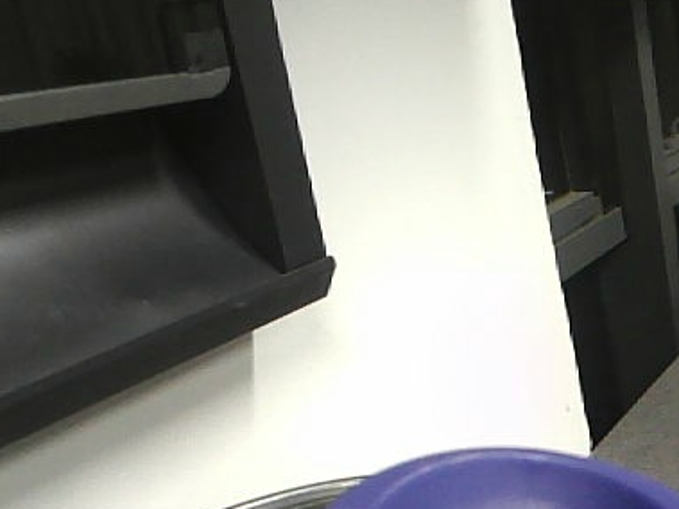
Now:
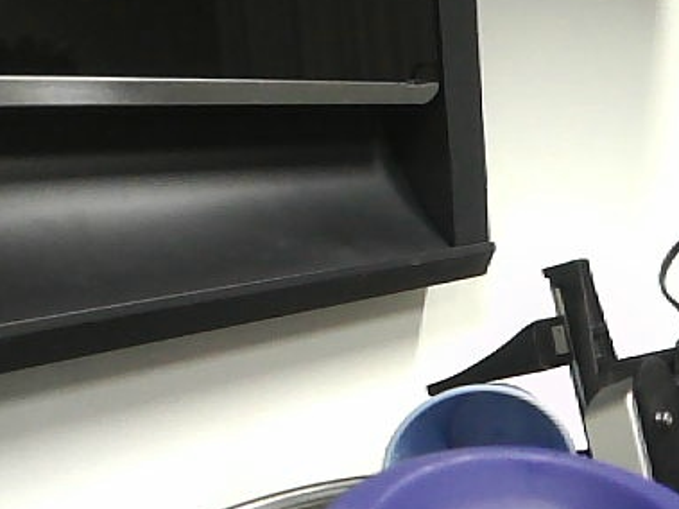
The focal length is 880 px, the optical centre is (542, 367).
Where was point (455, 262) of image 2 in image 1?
[289, 291]
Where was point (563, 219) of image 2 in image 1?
[399, 202]
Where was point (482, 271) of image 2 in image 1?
[323, 293]
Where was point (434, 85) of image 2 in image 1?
[225, 70]
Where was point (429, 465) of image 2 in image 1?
moved
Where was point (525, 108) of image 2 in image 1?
[335, 76]
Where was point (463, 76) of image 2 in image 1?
[261, 54]
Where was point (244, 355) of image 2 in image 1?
[25, 462]
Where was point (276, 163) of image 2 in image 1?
[22, 205]
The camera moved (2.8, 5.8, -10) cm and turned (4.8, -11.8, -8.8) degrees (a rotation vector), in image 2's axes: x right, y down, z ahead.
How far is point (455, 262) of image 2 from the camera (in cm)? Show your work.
Same point in image 1: (289, 291)
Lens distortion: small
Corrected for the turn = (289, 291) rotated by (-4.8, 11.8, 8.8) degrees = (485, 344)
Disparity in y = 344 − 262 = 82 px
Pixels from centre = 344 − 367 = -23 px
Depth = (focal length × move down − pixels from centre × move ahead) ÷ disparity = (880 × 5.8 − (-23) × (-10)) ÷ 82 = (5104 − 230) ÷ 82 = 4874 ÷ 82 = 59.4 cm
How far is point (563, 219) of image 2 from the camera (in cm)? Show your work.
Same point in image 1: (399, 202)
Lens distortion: small
Corrected for the turn = (399, 202) rotated by (-4.8, 11.8, 8.8) degrees = (602, 273)
Disparity in y = 273 − 219 = 54 px
Pixels from centre = 273 − 367 = -94 px
Depth = (focal length × move down − pixels from centre × move ahead) ÷ disparity = (880 × 5.8 − (-94) × (-10)) ÷ 54 = (5104 − 940) ÷ 54 = 4164 ÷ 54 = 77.1 cm
